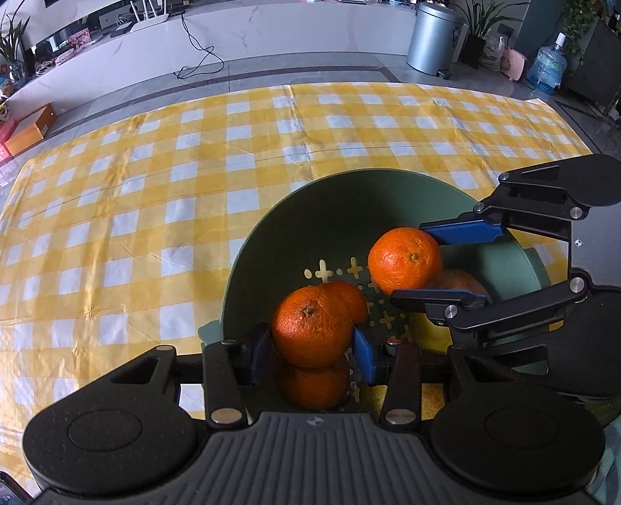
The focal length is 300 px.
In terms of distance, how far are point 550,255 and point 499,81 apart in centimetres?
195.7

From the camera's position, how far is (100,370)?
0.187 m

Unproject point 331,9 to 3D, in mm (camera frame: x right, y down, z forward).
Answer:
(101, -1239, 1131)

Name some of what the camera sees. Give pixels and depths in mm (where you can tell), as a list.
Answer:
- green perforated bowl [345,208]: 208 mm
- white low counter [272,30]: 1182 mm
- yellow-and-white checked cloth [155,201]: 275 mm
- orange [312,326]: 139 mm
- metal bin [431,34]: 1119 mm
- water jug [547,70]

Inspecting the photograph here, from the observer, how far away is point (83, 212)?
10.47 inches

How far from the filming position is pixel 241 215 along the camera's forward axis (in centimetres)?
26.9

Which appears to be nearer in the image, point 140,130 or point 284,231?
point 284,231

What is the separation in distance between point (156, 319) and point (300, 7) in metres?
1.551

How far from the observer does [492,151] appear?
349 mm

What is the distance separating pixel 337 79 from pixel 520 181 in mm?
1282

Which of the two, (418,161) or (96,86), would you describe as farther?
(96,86)

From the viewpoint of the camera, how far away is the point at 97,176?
0.964 ft

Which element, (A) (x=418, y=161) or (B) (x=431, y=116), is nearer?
(A) (x=418, y=161)

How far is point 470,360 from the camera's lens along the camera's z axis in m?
0.083

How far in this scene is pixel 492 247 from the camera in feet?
0.610

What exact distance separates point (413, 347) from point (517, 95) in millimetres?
2138

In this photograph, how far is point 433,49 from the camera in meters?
1.181

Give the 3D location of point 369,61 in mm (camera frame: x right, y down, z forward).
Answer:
(308, -1018, 1322)
